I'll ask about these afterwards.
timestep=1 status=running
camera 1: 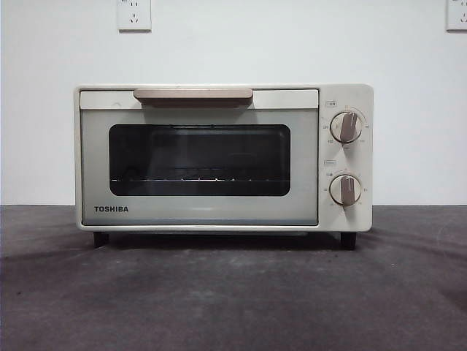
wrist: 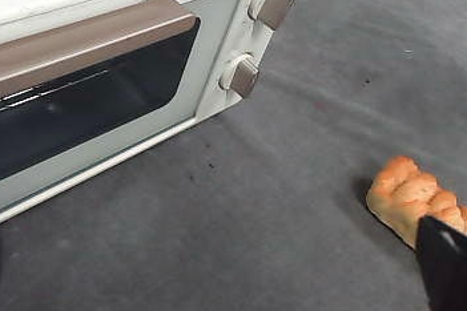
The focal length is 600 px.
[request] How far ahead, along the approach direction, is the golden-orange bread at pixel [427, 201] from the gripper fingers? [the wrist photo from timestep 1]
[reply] About 34.3 cm along the axis.
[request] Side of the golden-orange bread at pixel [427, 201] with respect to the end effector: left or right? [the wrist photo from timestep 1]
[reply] Right, as far as I can tell.
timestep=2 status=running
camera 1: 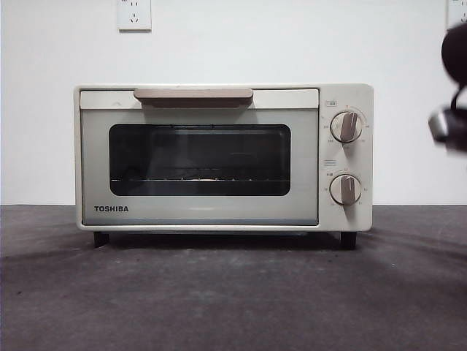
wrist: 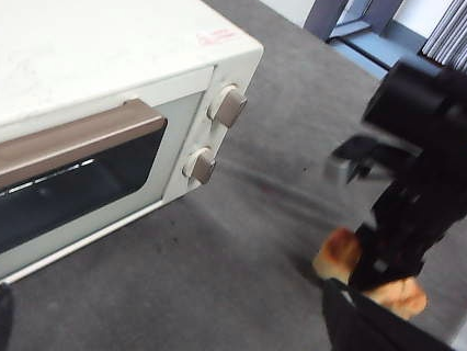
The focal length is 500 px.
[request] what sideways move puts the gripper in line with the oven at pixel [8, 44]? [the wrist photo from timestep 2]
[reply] 10.5 cm to the left, approximately.
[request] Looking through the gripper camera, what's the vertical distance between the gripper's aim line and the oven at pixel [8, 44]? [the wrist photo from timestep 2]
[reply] 3.8 cm up relative to the gripper axis.
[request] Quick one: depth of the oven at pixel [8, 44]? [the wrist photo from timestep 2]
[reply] 32.2 cm from the camera.
